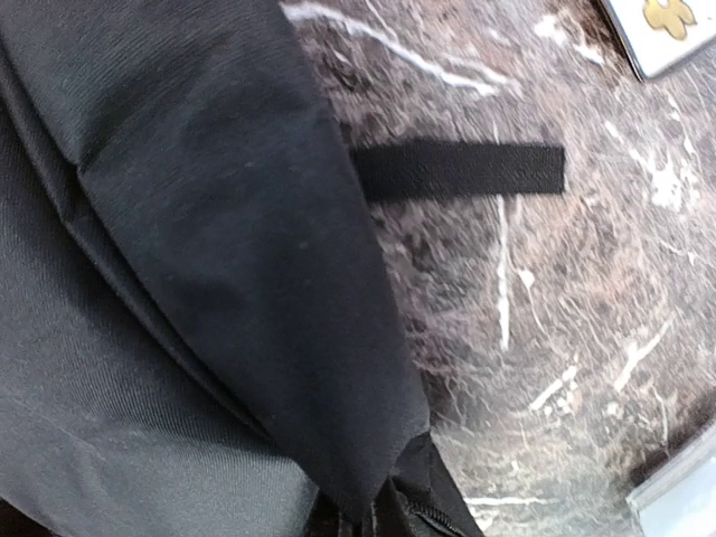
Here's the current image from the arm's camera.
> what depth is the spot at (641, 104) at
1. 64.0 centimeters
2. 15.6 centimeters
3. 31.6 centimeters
2.
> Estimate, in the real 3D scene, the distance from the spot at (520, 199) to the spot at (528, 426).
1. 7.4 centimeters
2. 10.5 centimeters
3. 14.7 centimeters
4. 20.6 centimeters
3.
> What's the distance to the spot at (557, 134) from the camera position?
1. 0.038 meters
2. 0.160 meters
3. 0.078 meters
2.
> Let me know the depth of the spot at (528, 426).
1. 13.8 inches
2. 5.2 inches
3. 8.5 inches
3.
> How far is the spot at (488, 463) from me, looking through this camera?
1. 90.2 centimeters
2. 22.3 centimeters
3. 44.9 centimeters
2.
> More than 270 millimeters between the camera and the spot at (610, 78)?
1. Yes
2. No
2.
